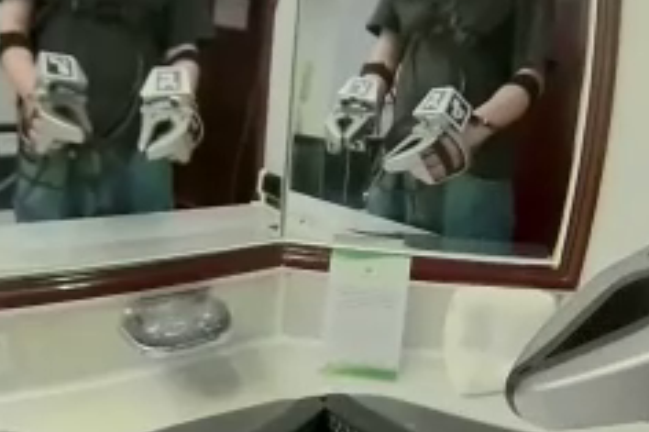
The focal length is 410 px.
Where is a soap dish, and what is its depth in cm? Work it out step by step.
Pixel: (177, 317)
Edges: (122, 329), (228, 313)
Size in pixels = √((228 − 122)² + (329 − 313)²) = 107 px
True size ≈ 10.8 cm
Depth = focal length × true size ÷ size in pixels = 410 × 10.8 ÷ 107 = 41.4 cm
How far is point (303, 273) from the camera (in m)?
0.502
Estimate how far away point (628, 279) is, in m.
0.171
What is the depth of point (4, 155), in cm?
197.6
